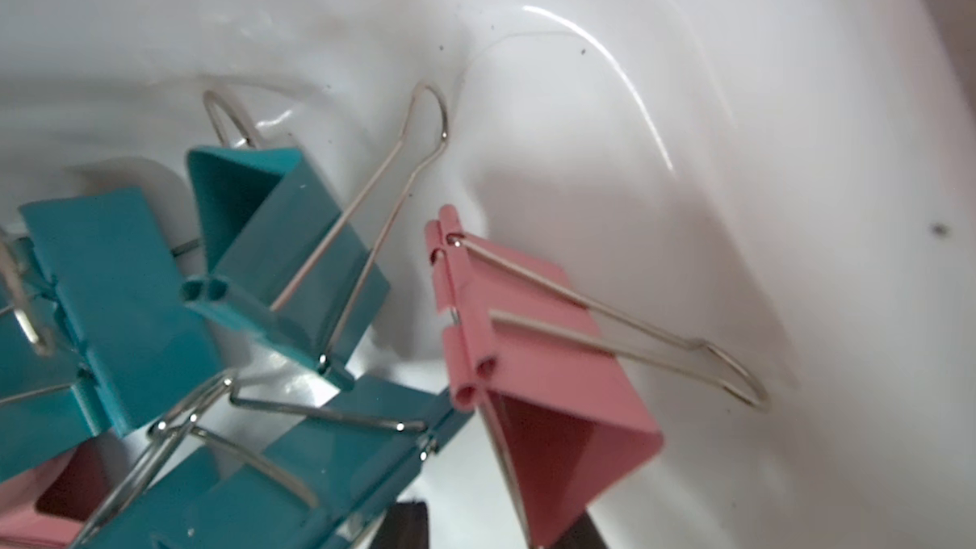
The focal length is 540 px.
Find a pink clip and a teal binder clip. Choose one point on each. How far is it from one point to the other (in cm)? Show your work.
Pink clip: at (594, 437), depth ≈ 8.6 cm
Teal binder clip: at (292, 283), depth ≈ 9.3 cm
Difference in the image plane ≈ 5.5 cm
Depth difference = 9.3 - 8.6 = 0.7 cm
Straight-line distance = √(difference in the image plane² + depth difference²) = √(5.5² + 0.7²) = 5.5 cm
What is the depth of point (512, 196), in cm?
12.4
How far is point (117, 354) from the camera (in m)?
0.12
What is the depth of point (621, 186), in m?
0.12
